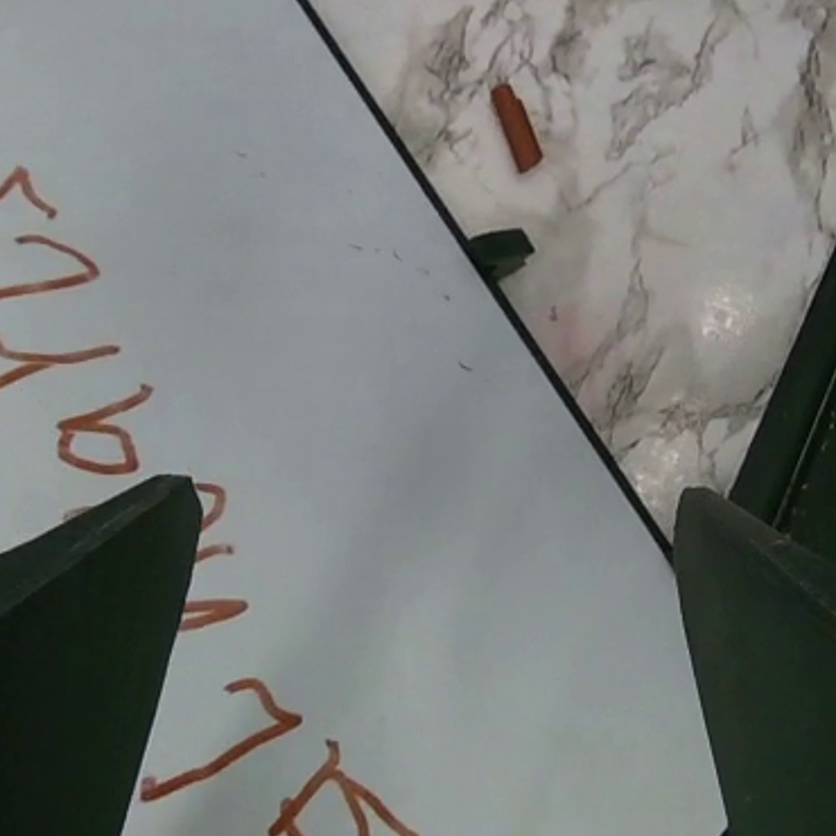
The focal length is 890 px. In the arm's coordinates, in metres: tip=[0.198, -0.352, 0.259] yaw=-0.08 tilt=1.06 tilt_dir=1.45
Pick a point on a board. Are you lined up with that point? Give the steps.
Board: pixel (86, 229)
Where the gripper would land if lowered straight down: (413, 539)
Error right in the picture ≈ -0.113 m
Error up in the picture ≈ 0.103 m
Picture right, in the arm's axes = (cos(yaw), sin(yaw)) = (cos(-0.08), sin(-0.08)) = (0.997, -0.080)
Picture up, in the arm's axes = (-sin(yaw), cos(yaw)) = (0.080, 0.997)
Move = error right × picture right + error up × picture up = -0.113 × (0.997, -0.080) + 0.103 × (0.080, 0.997) = (-0.104, 0.112) m
Goal = tip + move = (0.198, -0.352) + (-0.104, 0.112) = (0.094, -0.240) m
Distance to move = √((-0.104)² + 0.112²) = 0.153 m
Lined up (within 0.02 m)? 0.153 ≥ 0.02, so no
